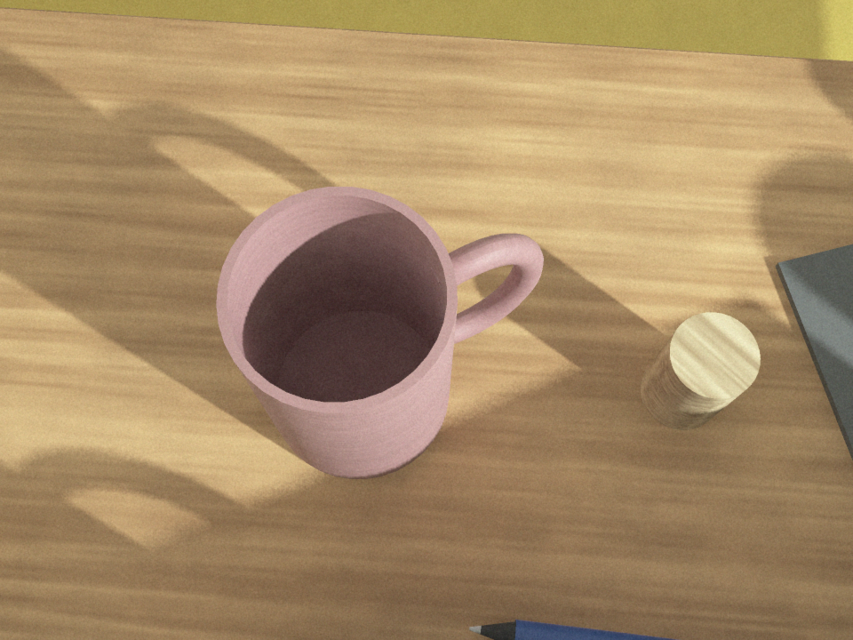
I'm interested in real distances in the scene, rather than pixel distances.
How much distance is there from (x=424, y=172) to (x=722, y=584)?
197 mm

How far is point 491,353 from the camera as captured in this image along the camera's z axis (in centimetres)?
39.1

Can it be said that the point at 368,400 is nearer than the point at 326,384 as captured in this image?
Yes

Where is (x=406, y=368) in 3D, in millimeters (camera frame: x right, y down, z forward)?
(-8, 19, 385)

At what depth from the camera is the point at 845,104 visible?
42.7 cm

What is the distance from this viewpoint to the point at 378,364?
385 millimetres

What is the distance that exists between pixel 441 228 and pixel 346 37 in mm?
99

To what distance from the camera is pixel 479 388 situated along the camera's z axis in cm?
38.7

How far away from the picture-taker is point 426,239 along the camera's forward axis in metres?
0.29

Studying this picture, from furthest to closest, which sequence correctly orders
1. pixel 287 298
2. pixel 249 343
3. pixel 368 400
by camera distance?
pixel 287 298 > pixel 249 343 > pixel 368 400

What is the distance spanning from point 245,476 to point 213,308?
6.8 cm

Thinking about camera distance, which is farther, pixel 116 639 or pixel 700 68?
pixel 700 68

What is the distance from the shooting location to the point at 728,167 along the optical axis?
0.42 meters

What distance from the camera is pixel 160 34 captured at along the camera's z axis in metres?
0.44

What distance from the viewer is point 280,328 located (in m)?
0.36

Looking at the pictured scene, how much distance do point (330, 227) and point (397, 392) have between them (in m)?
0.07

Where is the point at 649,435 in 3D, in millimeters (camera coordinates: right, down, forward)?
(85, 44, 381)

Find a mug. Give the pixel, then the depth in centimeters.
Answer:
(357, 322), 39.1 centimeters
